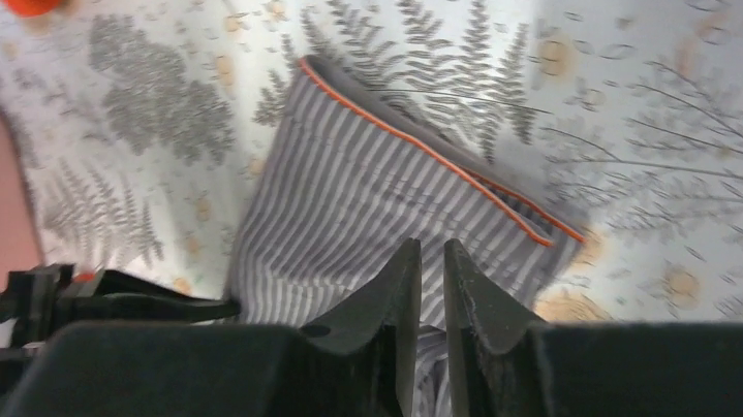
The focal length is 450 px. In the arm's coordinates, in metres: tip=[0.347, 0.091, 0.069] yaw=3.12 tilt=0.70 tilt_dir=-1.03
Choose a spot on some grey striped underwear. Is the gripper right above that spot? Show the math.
Grey striped underwear: at (367, 185)
Spot straight below the gripper: (486, 199)
Gap right in the image ≈ -0.062 m
Gap up in the image ≈ 0.000 m
Image right, in the arm's axes = (cos(yaw), sin(yaw)) = (cos(3.12), sin(3.12)) = (-1.000, 0.022)
Image up, in the arm's axes = (-sin(yaw), cos(yaw)) = (-0.022, -1.000)
Move = gap right × image right + gap up × image up = -0.062 × (-1.000, 0.022) + 0.000 × (-0.022, -1.000) = (0.062, -0.001) m
Goal = tip + move = (0.347, 0.091) + (0.062, -0.001) = (0.409, 0.090) m
Length of the move = √(0.062² + (-0.001)²) = 0.062 m
Lined up (within 0.02 m)? 0.062 ≥ 0.02, so no
